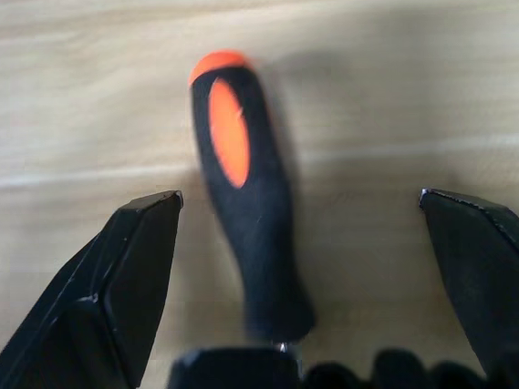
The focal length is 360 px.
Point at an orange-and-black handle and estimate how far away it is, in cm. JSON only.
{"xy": [247, 181], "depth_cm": 9.6}
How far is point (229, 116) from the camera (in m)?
0.098
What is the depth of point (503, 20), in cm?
12.2
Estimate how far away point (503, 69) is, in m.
0.116
